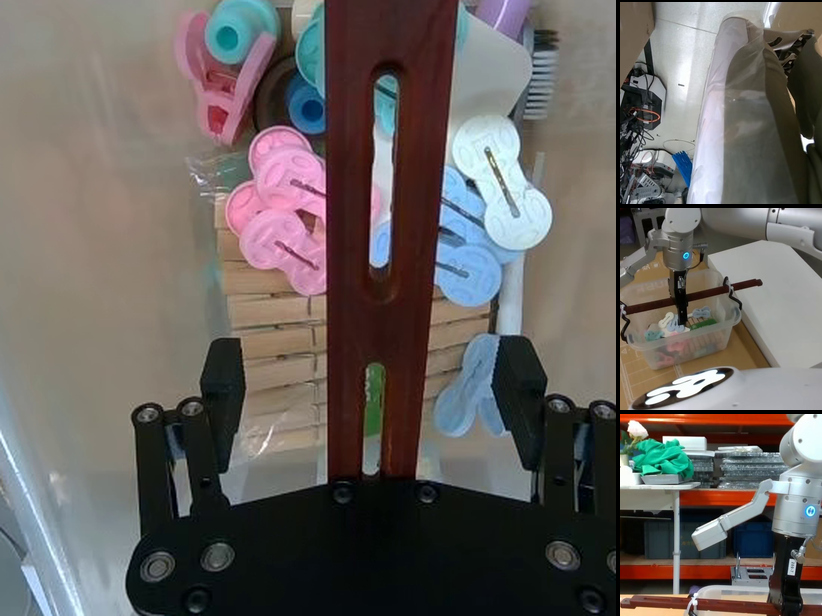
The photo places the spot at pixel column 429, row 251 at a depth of four inches.
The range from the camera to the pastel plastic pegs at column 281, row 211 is eight inches.
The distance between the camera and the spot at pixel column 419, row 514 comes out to five inches.
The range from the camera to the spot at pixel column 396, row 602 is four inches.
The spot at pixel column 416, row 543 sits four inches from the camera.
